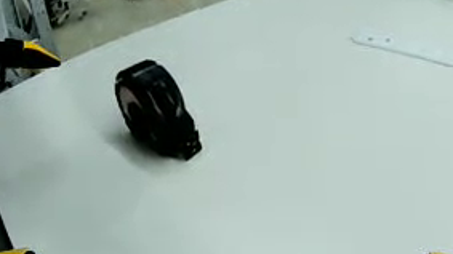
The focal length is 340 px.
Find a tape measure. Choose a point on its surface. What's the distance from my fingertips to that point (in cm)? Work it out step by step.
Where the fingertips would meet: at (239, 243), depth ≈ 12.5 cm
Tape measure: at (151, 99), depth ≈ 32.4 cm
Forward = object depth − fingertip depth = 32.4 − 12.5 = 19.9 cm
Right of the fingertips ≈ -8.0 cm
Down from the fingertips ≈ -5.2 cm
Distance = √(forward² + right² + down²) = √(19.9² + (-8.0)² + (-5.2)²) = 22.1 cm
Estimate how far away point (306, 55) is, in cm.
52.4
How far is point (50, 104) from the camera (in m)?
0.49
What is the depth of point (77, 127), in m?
0.42
